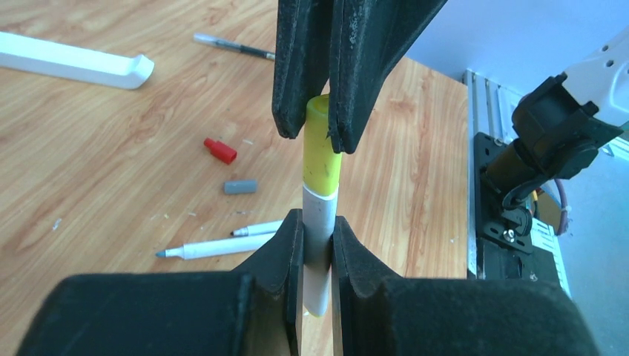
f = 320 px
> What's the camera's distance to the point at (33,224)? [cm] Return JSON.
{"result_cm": 23.8}
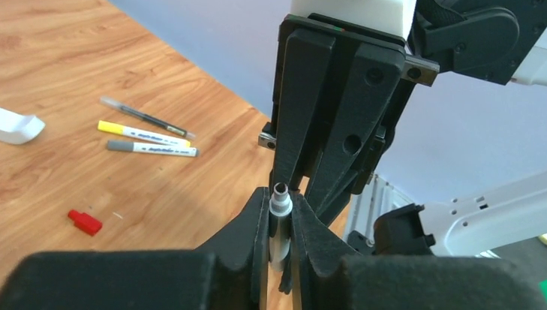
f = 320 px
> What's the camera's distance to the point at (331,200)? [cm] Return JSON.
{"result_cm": 17.6}
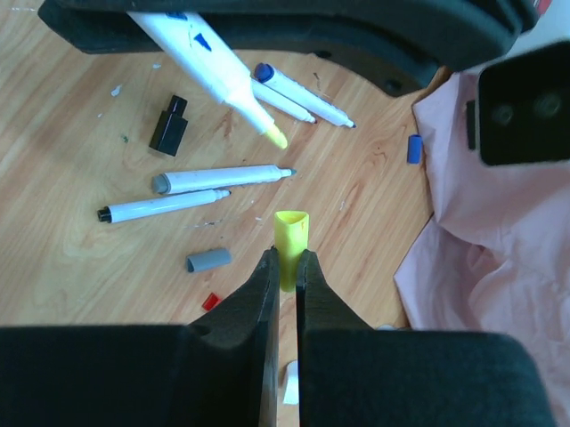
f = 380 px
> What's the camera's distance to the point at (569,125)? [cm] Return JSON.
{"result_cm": 12.1}
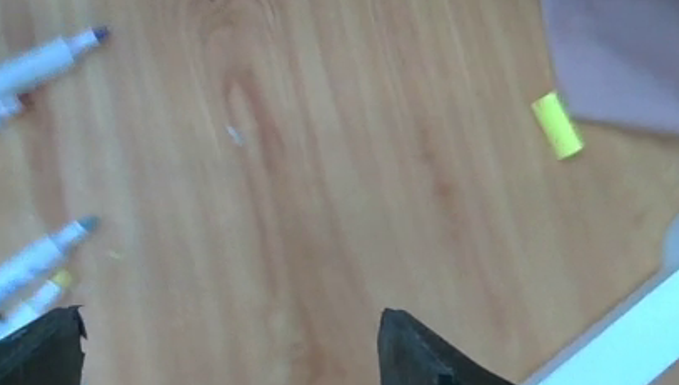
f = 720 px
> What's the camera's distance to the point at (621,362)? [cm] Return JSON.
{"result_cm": 31.9}
